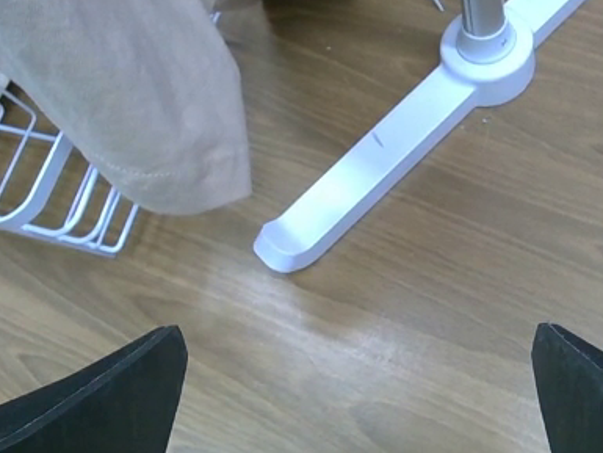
1. Which is the more faraway one, pixel column 498, row 38 or pixel column 339, row 71?
pixel column 339, row 71
2. Which is the more faraway one, pixel column 158, row 21 or pixel column 382, row 171?
pixel column 382, row 171
3. For the log: distance between pixel column 339, row 71 and pixel column 498, row 38? Spell it out.
four inches
